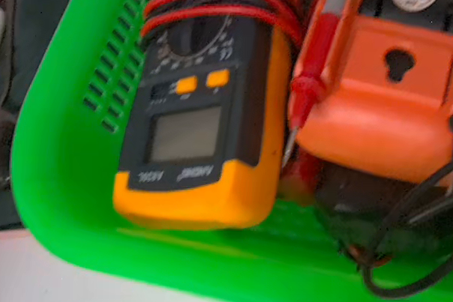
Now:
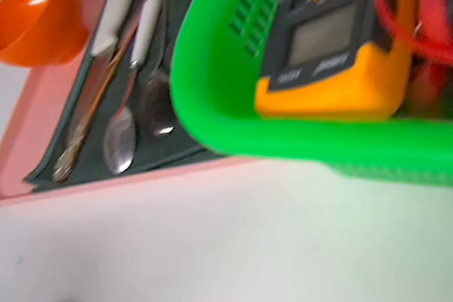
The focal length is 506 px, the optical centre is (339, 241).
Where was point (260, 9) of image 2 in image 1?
[119, 80]
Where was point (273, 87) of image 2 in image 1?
[133, 184]
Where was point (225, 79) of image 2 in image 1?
[77, 169]
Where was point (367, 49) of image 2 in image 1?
[233, 165]
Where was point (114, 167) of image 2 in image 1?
out of view
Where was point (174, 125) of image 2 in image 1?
hidden
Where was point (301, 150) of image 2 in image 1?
[161, 278]
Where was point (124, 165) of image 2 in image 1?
out of view
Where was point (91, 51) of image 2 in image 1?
out of view
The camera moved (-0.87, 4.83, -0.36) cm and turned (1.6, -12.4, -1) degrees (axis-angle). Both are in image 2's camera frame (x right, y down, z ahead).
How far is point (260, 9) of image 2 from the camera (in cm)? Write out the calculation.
Same point in image 1: (119, 80)
Lens distortion: small, but non-square pixels can throw off triangulation
Estimated depth: about 26.3 cm
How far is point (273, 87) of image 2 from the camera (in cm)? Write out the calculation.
Same point in image 1: (133, 184)
Lens distortion: small, but non-square pixels can throw off triangulation
Estimated depth: about 22.9 cm
